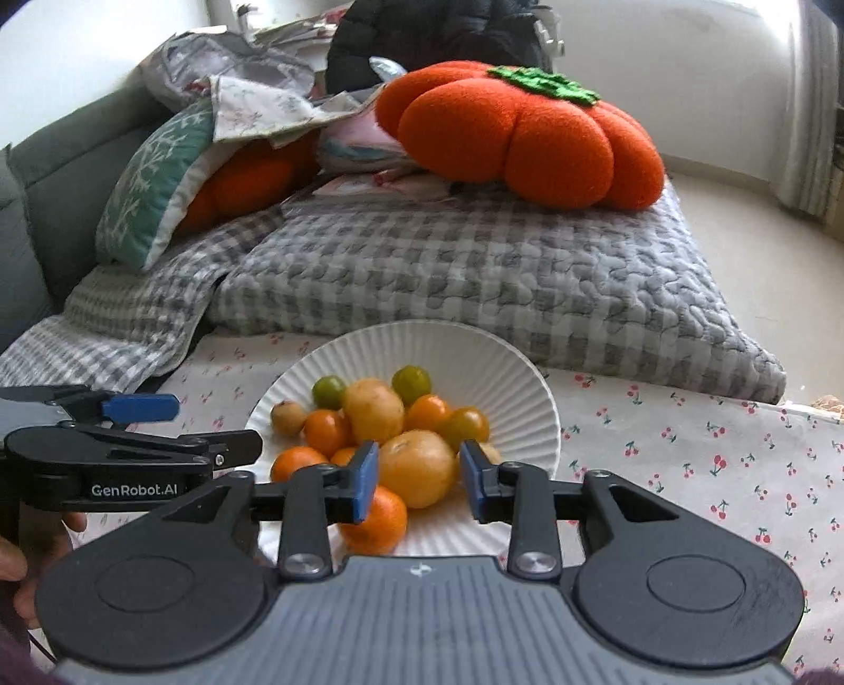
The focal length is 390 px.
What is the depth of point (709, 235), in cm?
113.6
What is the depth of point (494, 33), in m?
0.693
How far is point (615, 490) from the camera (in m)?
0.080
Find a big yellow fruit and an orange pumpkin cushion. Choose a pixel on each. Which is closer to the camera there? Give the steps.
Big yellow fruit: pixel (417, 467), depth ≈ 21.2 cm
Orange pumpkin cushion: pixel (523, 148), depth ≈ 32.4 cm
Compare the depths: 21.2 < 32.4
Answer: big yellow fruit
